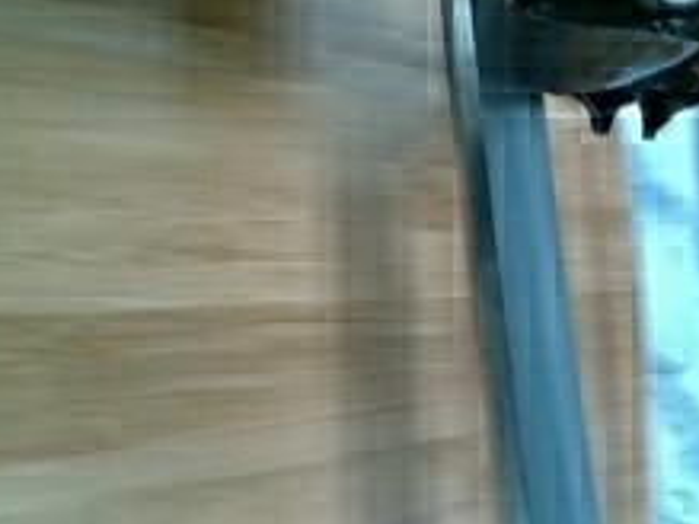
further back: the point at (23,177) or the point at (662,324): The point at (662,324).
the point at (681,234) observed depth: 0.30 meters.
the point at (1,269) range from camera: 0.15 meters.
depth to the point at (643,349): 0.25 meters.
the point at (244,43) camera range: 0.19 meters.
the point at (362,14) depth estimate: 0.21 meters.
